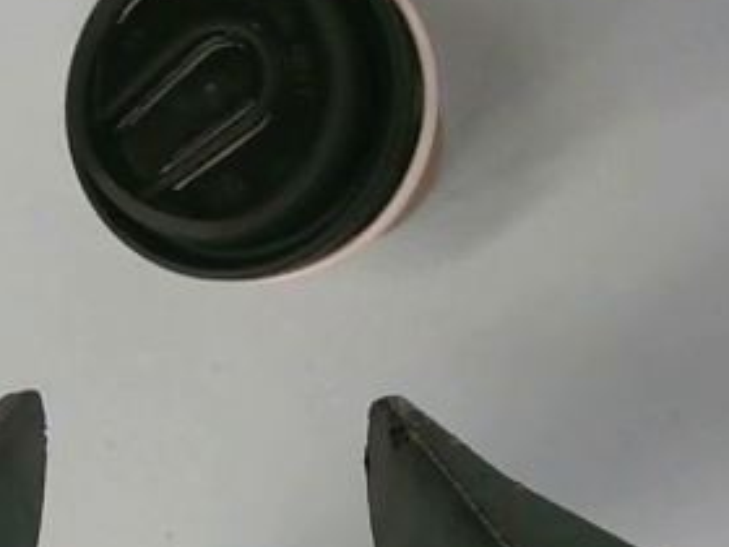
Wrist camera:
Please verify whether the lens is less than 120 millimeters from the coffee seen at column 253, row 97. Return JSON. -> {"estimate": false}
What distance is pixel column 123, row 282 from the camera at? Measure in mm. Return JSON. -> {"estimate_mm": 366}
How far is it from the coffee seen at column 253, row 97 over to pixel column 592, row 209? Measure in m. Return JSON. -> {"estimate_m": 0.131}
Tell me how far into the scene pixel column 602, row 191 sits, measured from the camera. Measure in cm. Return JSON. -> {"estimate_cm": 32.7}
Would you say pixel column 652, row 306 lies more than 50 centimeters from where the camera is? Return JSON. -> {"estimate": false}
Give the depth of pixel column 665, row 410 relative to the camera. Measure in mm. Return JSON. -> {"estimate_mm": 322}
